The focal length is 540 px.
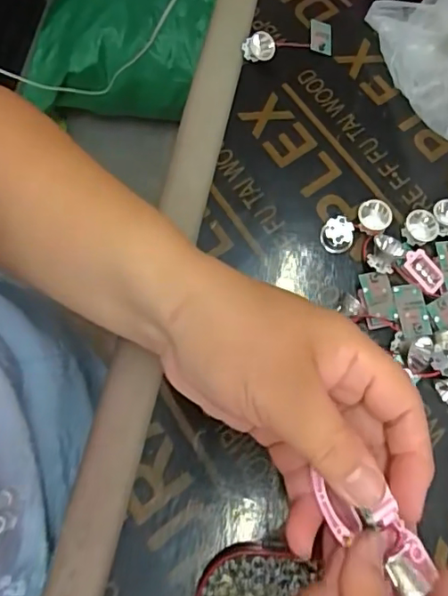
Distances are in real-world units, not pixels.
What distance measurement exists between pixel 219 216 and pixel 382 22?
205 mm

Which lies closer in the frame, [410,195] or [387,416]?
[387,416]

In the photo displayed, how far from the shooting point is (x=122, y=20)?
3.001ft

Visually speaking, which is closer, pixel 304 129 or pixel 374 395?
pixel 374 395

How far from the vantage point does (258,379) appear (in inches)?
9.55

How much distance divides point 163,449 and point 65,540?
63 mm

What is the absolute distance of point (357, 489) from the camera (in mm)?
248

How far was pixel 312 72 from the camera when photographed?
403 mm

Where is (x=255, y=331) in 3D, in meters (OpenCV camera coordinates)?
(0.015, 0.011, 0.244)

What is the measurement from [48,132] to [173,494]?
225 millimetres

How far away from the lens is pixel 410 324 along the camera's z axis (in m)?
0.348

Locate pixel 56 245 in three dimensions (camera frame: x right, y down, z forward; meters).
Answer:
(-0.086, -0.032, 0.296)

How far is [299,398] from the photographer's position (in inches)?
9.55

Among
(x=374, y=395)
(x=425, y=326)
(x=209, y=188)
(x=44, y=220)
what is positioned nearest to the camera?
(x=374, y=395)

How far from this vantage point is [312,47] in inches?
15.90

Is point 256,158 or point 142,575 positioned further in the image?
point 256,158

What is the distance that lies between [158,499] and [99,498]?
1.29 inches

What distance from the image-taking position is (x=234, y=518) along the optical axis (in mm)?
350

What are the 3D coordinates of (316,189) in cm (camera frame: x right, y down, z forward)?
(6.9, -8.2, 38.6)

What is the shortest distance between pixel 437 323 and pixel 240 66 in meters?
0.245

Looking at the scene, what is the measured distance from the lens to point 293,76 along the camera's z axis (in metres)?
0.404

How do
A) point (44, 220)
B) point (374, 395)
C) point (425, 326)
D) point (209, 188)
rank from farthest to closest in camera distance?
point (209, 188), point (425, 326), point (44, 220), point (374, 395)

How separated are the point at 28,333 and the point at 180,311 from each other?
0.193 m
